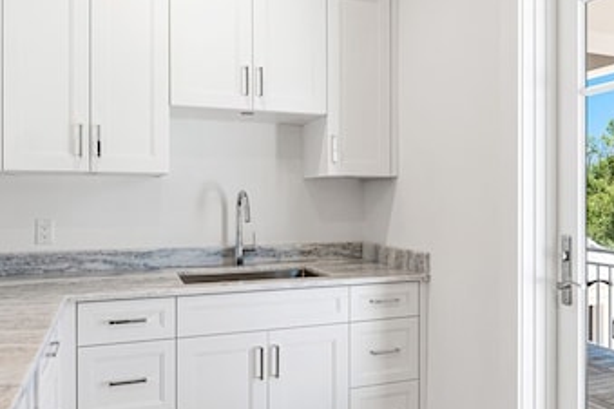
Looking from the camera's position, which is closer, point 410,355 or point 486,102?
point 486,102

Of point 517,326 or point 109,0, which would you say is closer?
point 517,326

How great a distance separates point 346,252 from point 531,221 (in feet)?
4.20

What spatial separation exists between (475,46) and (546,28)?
28cm

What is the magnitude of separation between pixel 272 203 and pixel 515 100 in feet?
4.65

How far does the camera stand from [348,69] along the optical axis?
267 centimetres

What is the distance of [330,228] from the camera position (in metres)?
3.00

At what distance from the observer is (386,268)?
105 inches

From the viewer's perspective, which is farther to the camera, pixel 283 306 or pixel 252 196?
pixel 252 196

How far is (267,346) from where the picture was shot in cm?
222

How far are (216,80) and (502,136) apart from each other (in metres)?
1.29

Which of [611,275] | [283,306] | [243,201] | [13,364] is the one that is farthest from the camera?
[243,201]

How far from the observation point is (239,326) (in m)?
2.19

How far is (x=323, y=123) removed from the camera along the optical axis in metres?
2.68

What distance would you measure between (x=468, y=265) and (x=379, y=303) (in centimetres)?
46

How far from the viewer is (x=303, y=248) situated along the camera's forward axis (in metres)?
2.93

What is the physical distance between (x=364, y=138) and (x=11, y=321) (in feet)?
5.85

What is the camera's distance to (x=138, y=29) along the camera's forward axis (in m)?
2.32

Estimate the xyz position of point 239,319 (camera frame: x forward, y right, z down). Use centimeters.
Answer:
(219, -28, 48)

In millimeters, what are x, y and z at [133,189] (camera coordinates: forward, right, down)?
(2648, -880, -77)

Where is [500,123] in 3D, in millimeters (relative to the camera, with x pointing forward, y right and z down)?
(1965, 725, -301)

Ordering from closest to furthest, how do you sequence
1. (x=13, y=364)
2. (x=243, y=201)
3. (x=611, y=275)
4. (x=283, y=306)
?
1. (x=13, y=364)
2. (x=611, y=275)
3. (x=283, y=306)
4. (x=243, y=201)

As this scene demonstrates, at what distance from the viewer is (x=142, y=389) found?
206 cm
